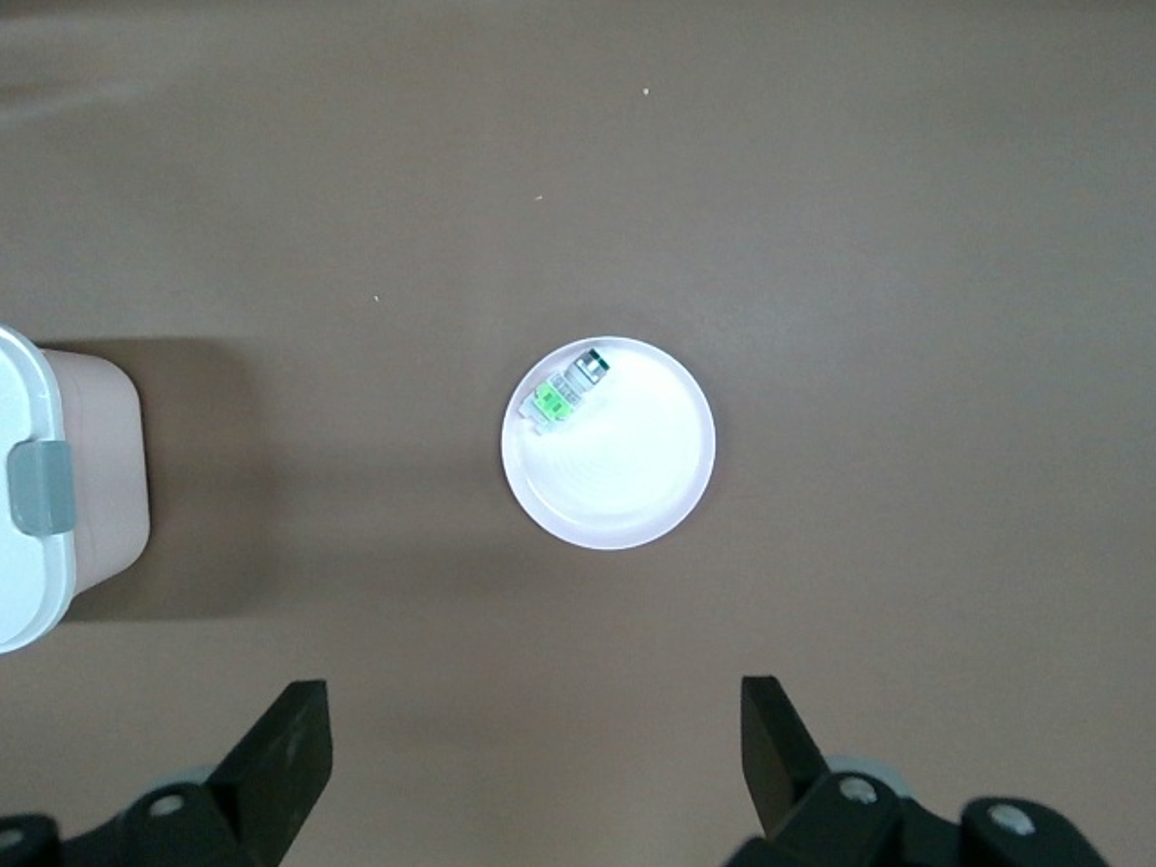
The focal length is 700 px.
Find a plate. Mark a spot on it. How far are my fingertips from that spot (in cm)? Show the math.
Where the fingertips would meet: pixel (536, 690), depth: about 16.4 cm
Plate: pixel (611, 479), depth: about 62.1 cm
Ahead = object depth - fingertip depth = 62.1 - 16.4 = 45.7 cm
Right of the fingertips: about 3.7 cm
Down from the fingertips: about -2.2 cm
Distance = sqrt(ahead^2 + right^2 + down^2) = sqrt(45.7^2 + 3.7^2 + (-2.2)^2) = 45.9 cm
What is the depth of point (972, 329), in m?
0.606
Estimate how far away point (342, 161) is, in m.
0.608
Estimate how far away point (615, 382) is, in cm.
61.4
